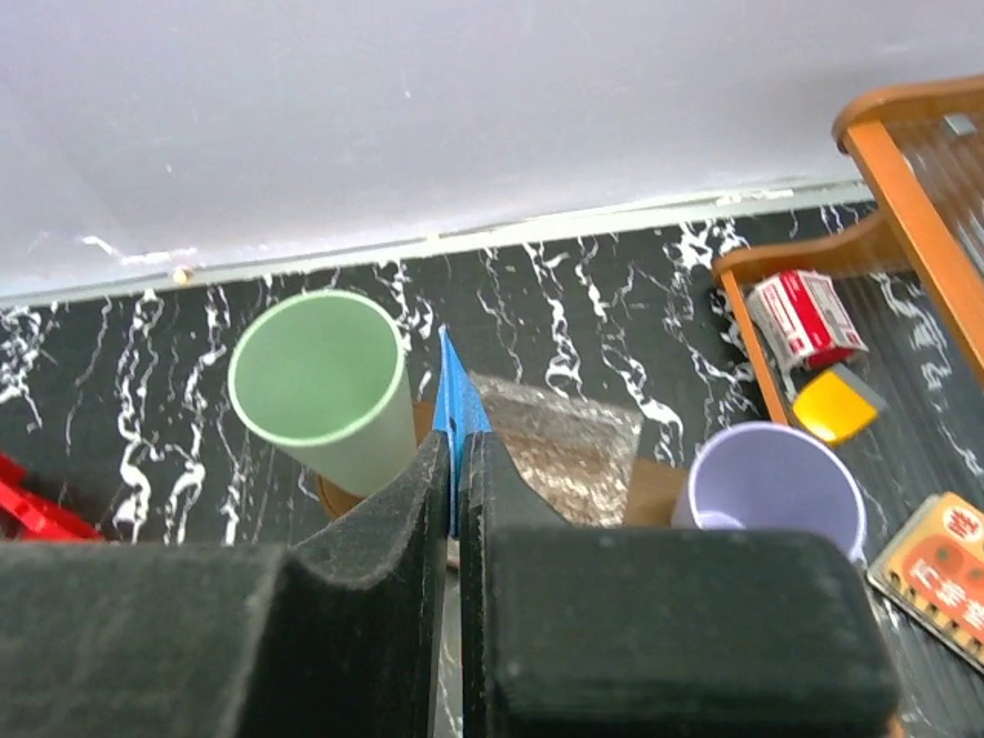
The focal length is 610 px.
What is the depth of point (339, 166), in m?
0.48
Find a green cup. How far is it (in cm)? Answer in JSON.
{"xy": [319, 385], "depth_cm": 36.4}
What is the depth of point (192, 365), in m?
0.48
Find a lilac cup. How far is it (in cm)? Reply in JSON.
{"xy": [760, 475], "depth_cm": 31.6}
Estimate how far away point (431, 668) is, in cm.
10.5
